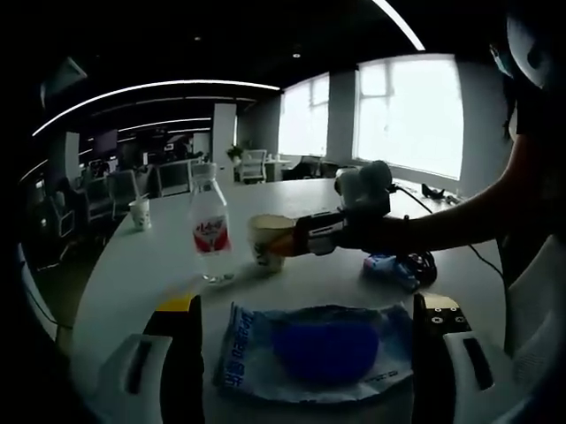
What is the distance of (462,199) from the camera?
3.900 ft

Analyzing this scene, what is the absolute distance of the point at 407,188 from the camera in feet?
4.174

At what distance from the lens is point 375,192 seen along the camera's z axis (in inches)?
8.82

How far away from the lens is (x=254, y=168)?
3.156 m

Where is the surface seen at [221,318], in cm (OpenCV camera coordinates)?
(-9.9, 12.4, 19.3)

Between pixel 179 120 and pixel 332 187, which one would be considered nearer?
pixel 332 187

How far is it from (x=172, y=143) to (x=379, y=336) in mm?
6213

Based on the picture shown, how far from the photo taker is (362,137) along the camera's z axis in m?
2.675

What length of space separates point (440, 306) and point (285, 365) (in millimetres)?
141

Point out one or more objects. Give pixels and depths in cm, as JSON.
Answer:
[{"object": "blue wipes pack", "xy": [318, 351], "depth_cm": 15.1}]

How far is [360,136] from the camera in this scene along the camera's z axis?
2692mm

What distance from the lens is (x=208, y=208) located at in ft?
0.695

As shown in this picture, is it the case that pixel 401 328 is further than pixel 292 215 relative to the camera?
No

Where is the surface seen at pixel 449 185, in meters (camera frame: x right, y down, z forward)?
(1.775, -0.400, 1.716)

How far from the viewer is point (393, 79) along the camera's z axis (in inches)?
76.69

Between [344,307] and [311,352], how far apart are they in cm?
8.2

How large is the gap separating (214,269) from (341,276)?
7.82 inches

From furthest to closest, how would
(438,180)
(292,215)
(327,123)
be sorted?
(327,123), (438,180), (292,215)
